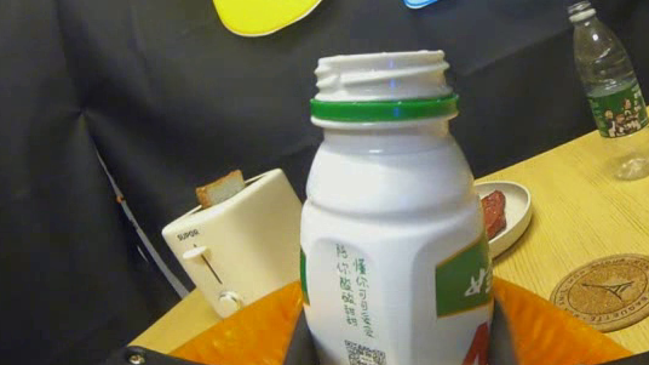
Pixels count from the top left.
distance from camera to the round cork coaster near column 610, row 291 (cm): 20
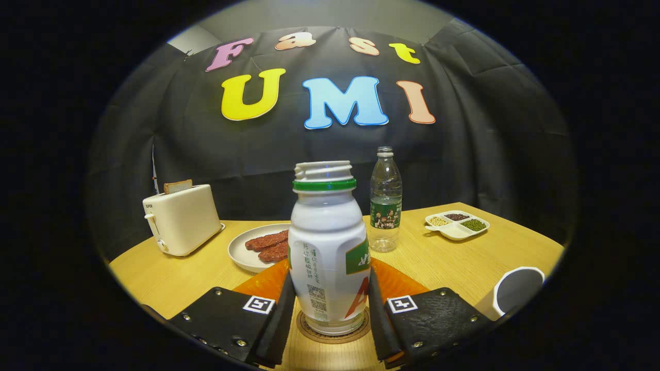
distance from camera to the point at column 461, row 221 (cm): 34
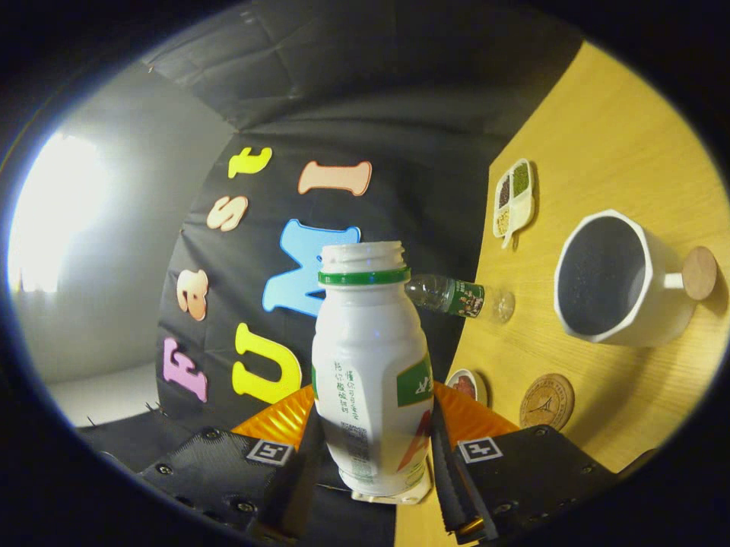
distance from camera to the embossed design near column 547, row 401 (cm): 16
